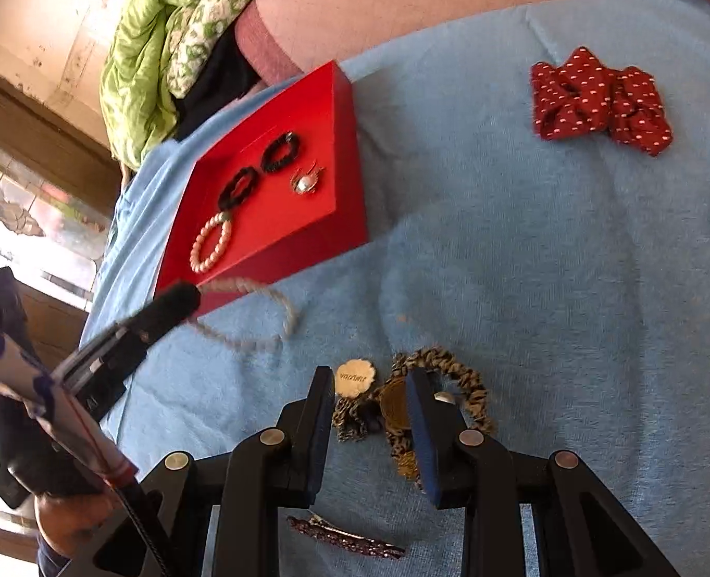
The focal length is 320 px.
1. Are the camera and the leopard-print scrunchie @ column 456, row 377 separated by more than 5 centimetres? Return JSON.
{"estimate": true}
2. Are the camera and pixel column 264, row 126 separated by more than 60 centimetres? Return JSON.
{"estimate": false}
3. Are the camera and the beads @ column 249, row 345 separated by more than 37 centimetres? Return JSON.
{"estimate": false}
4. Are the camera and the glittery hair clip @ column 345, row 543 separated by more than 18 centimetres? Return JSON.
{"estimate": false}
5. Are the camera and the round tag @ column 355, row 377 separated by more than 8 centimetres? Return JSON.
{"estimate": true}
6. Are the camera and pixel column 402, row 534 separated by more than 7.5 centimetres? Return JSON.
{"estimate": true}
